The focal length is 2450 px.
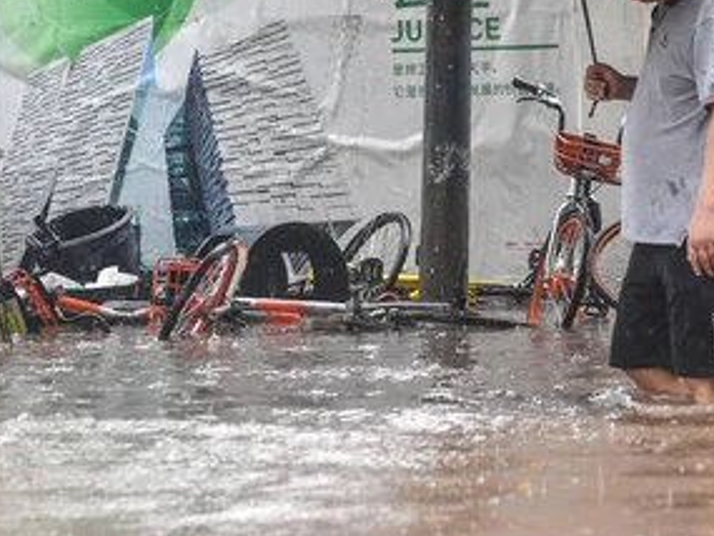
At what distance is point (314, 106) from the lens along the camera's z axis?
51.5 feet

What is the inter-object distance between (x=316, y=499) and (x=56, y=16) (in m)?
11.0

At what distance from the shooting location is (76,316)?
1352cm

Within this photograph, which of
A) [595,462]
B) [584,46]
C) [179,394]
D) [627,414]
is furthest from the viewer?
[584,46]

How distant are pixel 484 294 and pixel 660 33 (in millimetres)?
7721

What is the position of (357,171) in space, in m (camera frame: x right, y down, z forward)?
(0.00, -0.62, 15.65)

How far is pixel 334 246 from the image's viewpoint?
13640mm

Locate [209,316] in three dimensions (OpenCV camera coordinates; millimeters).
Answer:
(-769, 255, 12812)

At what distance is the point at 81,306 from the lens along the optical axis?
44.1 feet

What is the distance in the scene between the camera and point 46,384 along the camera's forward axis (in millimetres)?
9722

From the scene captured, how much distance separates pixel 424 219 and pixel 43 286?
2258 millimetres

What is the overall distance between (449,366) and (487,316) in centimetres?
292

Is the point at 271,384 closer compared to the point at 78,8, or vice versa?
the point at 271,384

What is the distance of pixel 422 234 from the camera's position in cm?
1422

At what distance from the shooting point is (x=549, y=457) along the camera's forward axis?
641 cm

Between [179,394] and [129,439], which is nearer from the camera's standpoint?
[129,439]

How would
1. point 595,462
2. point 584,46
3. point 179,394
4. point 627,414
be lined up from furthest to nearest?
1. point 584,46
2. point 179,394
3. point 627,414
4. point 595,462

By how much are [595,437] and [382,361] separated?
3.94 metres

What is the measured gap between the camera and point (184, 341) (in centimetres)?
1249

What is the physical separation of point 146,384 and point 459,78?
4.96 meters

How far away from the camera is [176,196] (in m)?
16.1

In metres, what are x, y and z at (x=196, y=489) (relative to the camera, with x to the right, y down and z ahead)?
(-0.39, 0.54, 5.96)

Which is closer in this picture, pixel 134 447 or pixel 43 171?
pixel 134 447
